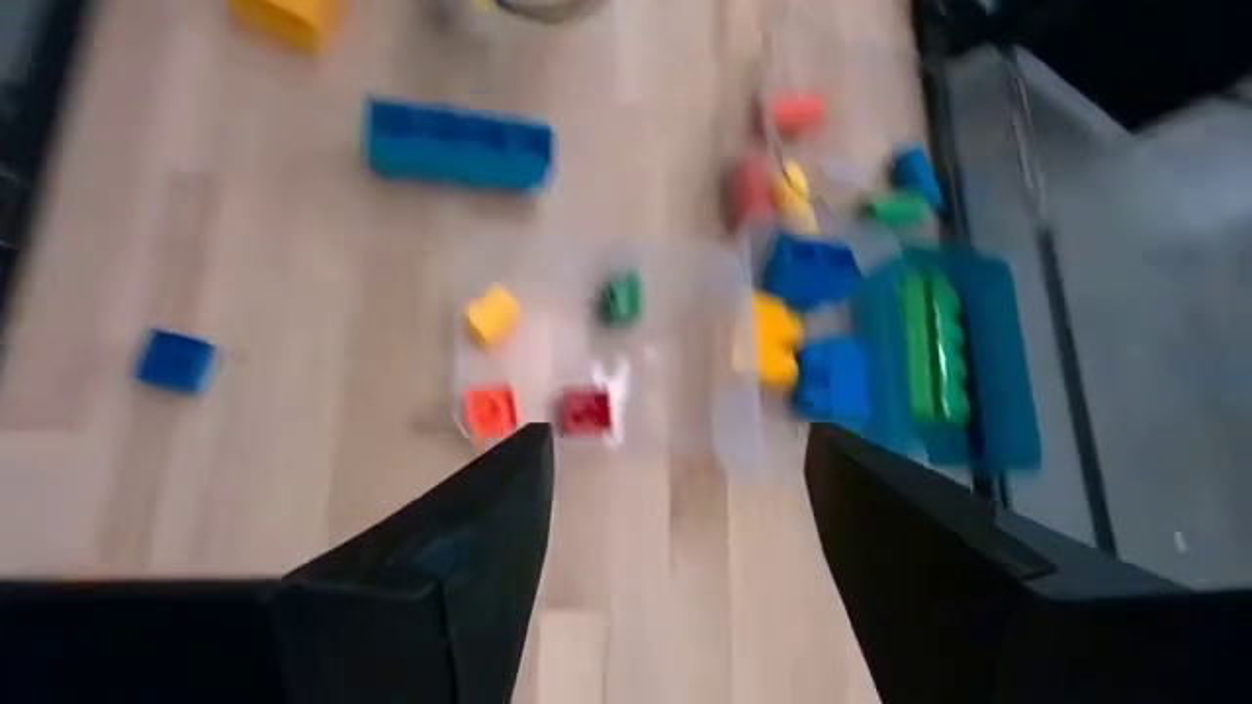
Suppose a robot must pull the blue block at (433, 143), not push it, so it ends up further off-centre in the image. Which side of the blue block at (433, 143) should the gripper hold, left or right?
left
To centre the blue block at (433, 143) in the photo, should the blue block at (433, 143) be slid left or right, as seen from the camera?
right
